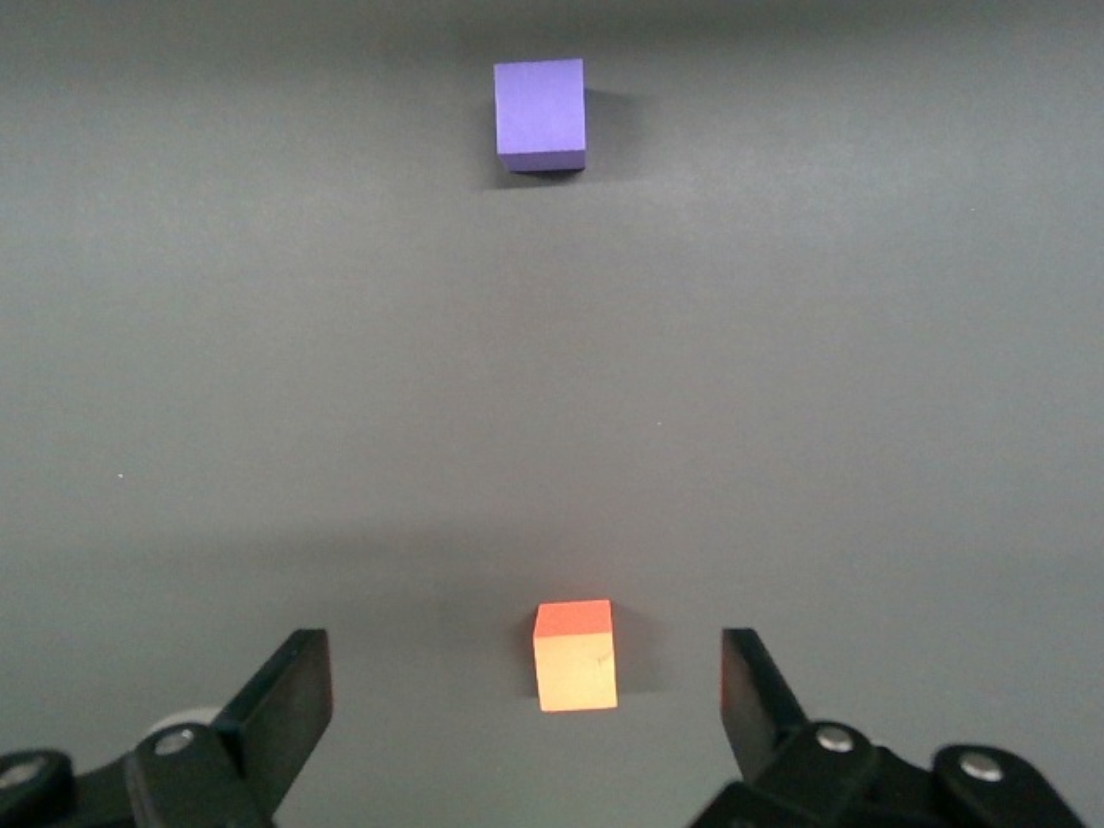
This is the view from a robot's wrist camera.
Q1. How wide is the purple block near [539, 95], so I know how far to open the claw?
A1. The width across the purple block near [539, 95] works out to 5.9 centimetres.

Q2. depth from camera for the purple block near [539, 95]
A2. The camera is separated from the purple block near [539, 95] by 45.6 centimetres.

